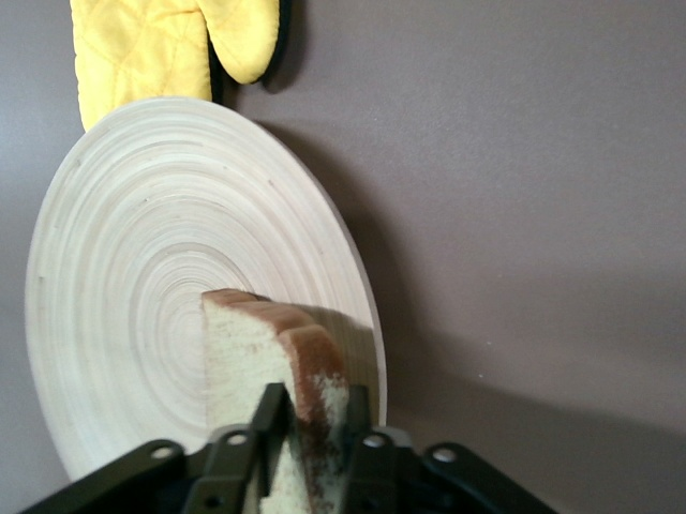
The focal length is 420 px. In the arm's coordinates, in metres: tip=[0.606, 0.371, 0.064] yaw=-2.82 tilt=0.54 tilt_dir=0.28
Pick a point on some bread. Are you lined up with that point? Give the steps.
Bread: pixel (268, 364)
Going straight down, the gripper lands at: (386, 361)
Gap right in the image ≈ -0.017 m
Gap up in the image ≈ 0.018 m
Image right, in the arm's axes = (cos(yaw), sin(yaw)) = (cos(-2.82), sin(-2.82)) = (-0.949, -0.316)
Image up, in the arm's axes = (-sin(yaw), cos(yaw)) = (0.316, -0.949)
Move = gap right × image right + gap up × image up = -0.017 × (-0.949, -0.316) + 0.018 × (0.316, -0.949) = (0.022, -0.012) m
Target = tip + move = (0.606, 0.371) + (0.022, -0.012) = (0.628, 0.359) m
Length of the move = √(0.022² + (-0.012)²) = 0.025 m
Lined up (within 0.02 m)? 0.025 ≥ 0.02, so no
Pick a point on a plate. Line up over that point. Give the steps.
Plate: pixel (139, 257)
Going straight down, the gripper lands at: (386, 361)
Gap right in the image ≈ -0.166 m
Gap up in the image ≈ 0.052 m
Image right, in the arm's axes = (cos(yaw), sin(yaw)) = (cos(-2.82), sin(-2.82)) = (-0.949, -0.316)
Image up, in the arm's axes = (-sin(yaw), cos(yaw)) = (0.316, -0.949)
Move = gap right × image right + gap up × image up = -0.166 × (-0.949, -0.316) + 0.052 × (0.316, -0.949) = (0.174, 0.003) m
Target = tip + move = (0.606, 0.371) + (0.174, 0.003) = (0.780, 0.374) m
Length of the move = √(0.174² + 0.003²) = 0.174 m
Lined up already (within 0.02 m)? 0.174 ≥ 0.02, so no
